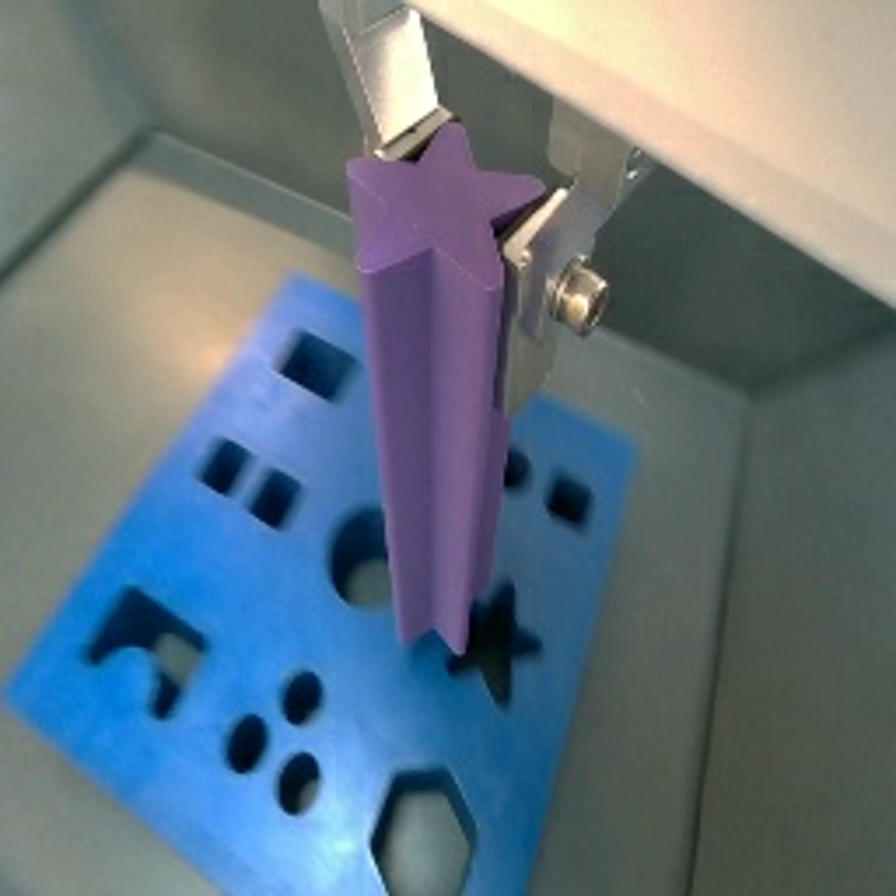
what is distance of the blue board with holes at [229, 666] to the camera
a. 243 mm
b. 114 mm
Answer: a
